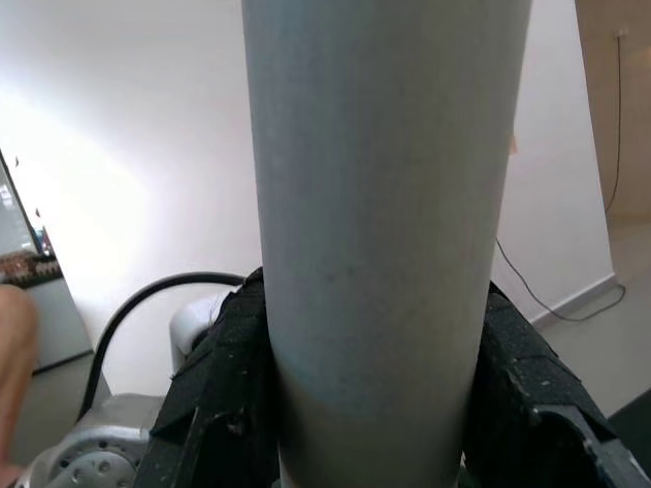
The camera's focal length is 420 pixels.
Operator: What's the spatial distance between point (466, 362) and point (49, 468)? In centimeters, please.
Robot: 25.6 centimeters
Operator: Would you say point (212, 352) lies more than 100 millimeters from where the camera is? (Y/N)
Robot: N
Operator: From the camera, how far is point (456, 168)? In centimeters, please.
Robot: 5.2 centimeters
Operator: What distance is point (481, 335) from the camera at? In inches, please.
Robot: 2.6 inches
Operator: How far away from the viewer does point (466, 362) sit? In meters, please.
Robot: 0.064 meters
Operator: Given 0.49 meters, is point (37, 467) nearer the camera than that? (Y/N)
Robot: Y
